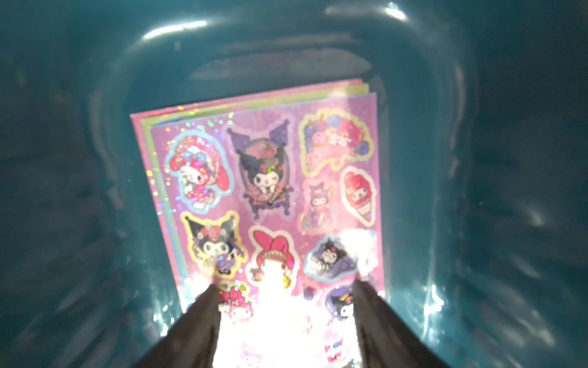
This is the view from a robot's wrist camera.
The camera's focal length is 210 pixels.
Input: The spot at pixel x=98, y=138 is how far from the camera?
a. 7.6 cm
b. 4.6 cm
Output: a.
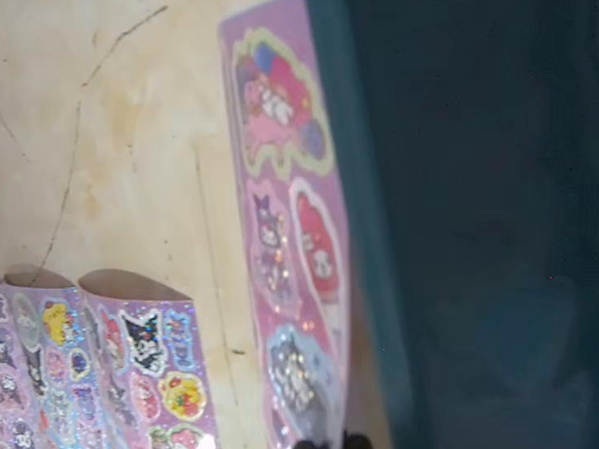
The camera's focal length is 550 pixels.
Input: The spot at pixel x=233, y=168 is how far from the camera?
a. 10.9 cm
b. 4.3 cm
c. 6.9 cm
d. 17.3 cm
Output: d.
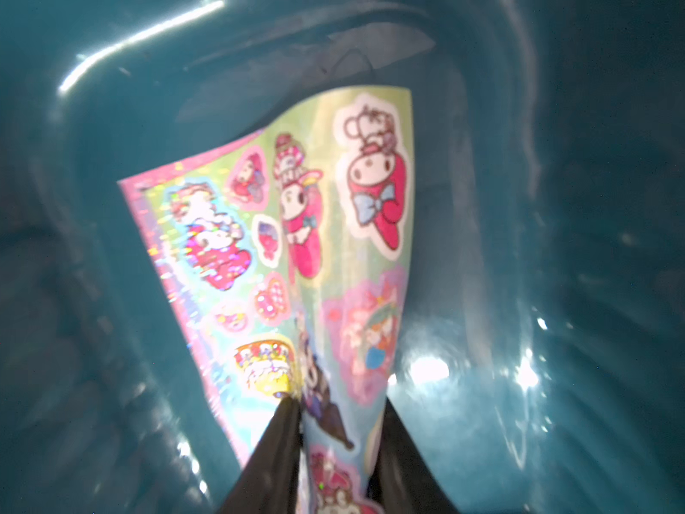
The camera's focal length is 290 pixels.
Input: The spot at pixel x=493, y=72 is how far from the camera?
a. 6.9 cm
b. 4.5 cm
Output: a.
